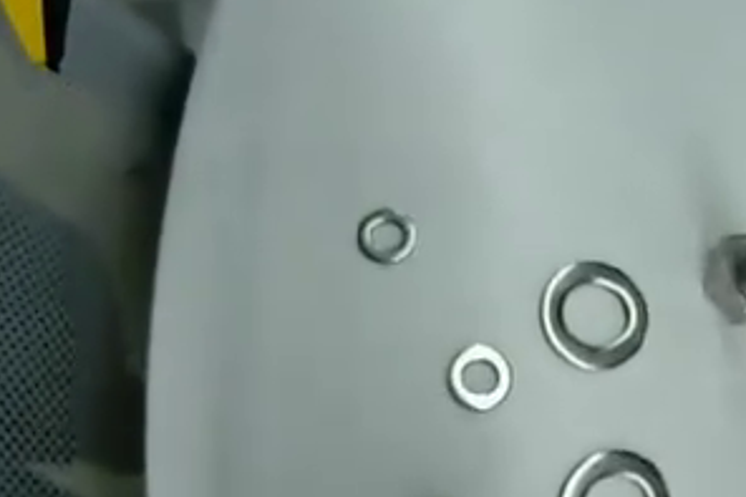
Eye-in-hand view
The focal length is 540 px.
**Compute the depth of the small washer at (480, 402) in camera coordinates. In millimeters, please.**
158 mm

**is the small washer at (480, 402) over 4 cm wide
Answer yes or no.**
no

